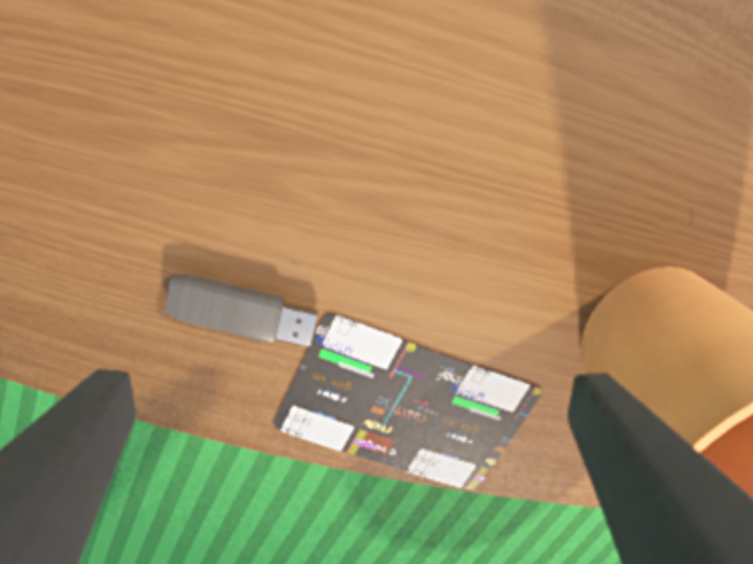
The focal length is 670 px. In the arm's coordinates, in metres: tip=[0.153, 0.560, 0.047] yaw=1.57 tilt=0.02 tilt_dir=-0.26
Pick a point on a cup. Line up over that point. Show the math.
Cup: at (735, 374)
Spot straight below the gripper: (355, 196)
Offset right in the image ~ 0.092 m
Offset up in the image ~ -0.018 m
Image right, in the arm's axes = (cos(yaw), sin(yaw)) = (cos(1.57), sin(1.57)) = (0.001, 1.000)
Image up, in the arm's axes = (-sin(yaw), cos(yaw)) = (-1.000, 0.001)
Move = offset right * image right + offset up * image up = 0.092 * (0.001, 1.000) + (-0.018) * (-1.000, 0.001) = (0.018, 0.092) m
New position = tip + move = (0.153, 0.560) + (0.018, 0.092) = (0.171, 0.652) m
Length of the move = sqrt(0.018**2 + 0.092**2) = 0.094 m
Lined up to begin with (within 0.02 m)? 0.094 >= 0.02, so no
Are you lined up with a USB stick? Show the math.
USB stick: at (239, 310)
Spot straight below the gripper: (355, 196)
Offset right in the image ~ -0.038 m
Offset up in the image ~ -0.037 m
Image right, in the arm's axes = (cos(yaw), sin(yaw)) = (cos(1.57), sin(1.57)) = (0.001, 1.000)
Image up, in the arm's axes = (-sin(yaw), cos(yaw)) = (-1.000, 0.001)
Move = offset right * image right + offset up * image up = -0.038 * (0.001, 1.000) + (-0.037) * (-1.000, 0.001) = (0.037, -0.038) m
New position = tip + move = (0.153, 0.560) + (0.037, -0.038) = (0.190, 0.522) m
Length of the move = sqrt(0.037**2 + (-0.038)**2) = 0.053 m
Lined up (within 0.02 m)? 0.053 >= 0.02, so no
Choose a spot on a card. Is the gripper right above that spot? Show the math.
Card: at (402, 403)
Spot straight below the gripper: (355, 196)
Offset right in the image ~ 0.017 m
Offset up in the image ~ -0.078 m
Image right, in the arm's axes = (cos(yaw), sin(yaw)) = (cos(1.57), sin(1.57)) = (0.001, 1.000)
Image up, in the arm's axes = (-sin(yaw), cos(yaw)) = (-1.000, 0.001)
Move = offset right * image right + offset up * image up = 0.017 * (0.001, 1.000) + (-0.078) * (-1.000, 0.001) = (0.078, 0.017) m
New position = tip + move = (0.153, 0.560) + (0.078, 0.017) = (0.231, 0.577) m
Length of the move = sqrt(0.078**2 + 0.017**2) = 0.080 m
Lined up (within 0.02 m)? 0.080 >= 0.02, so no
